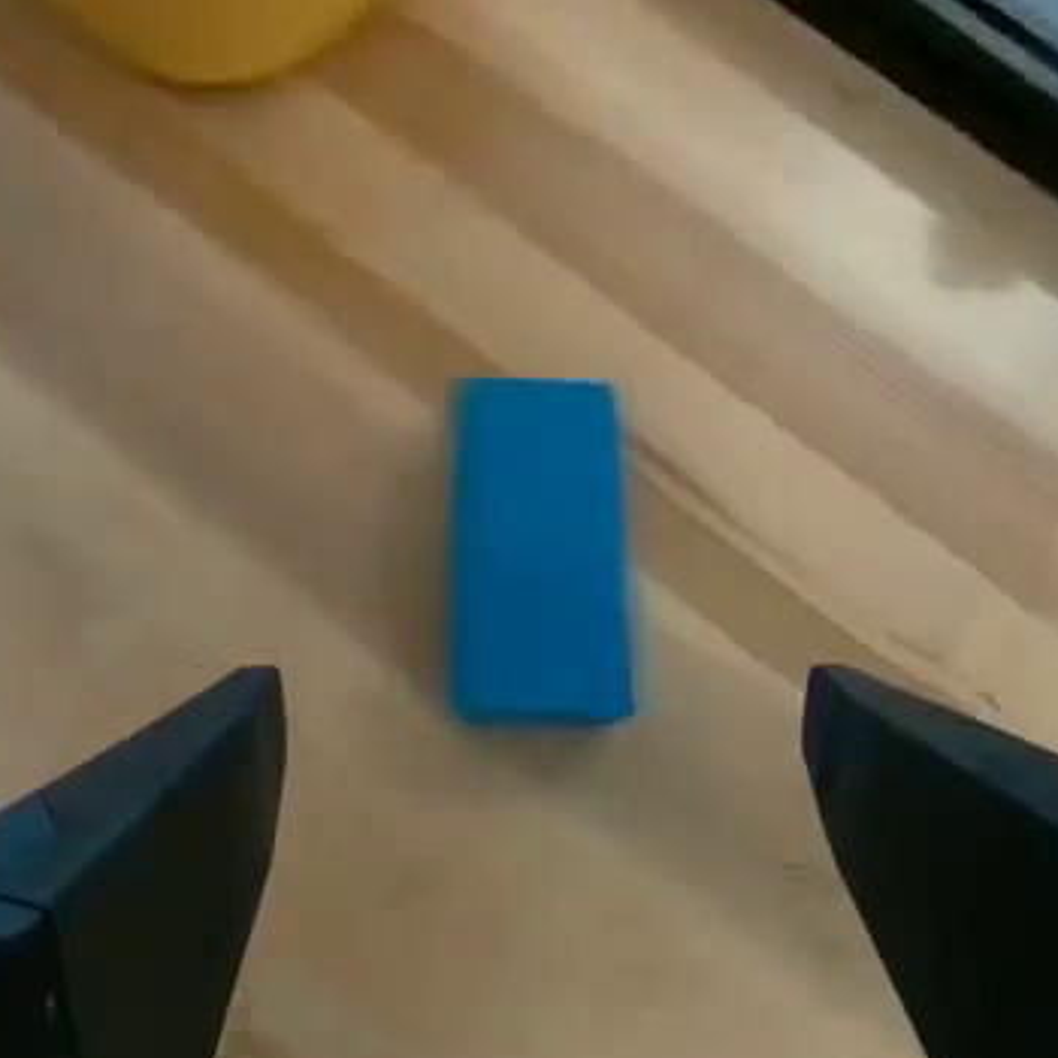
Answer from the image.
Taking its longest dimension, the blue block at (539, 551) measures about 6.1 cm.
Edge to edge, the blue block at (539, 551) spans 3.1 cm.
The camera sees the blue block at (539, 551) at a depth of 16.7 cm.
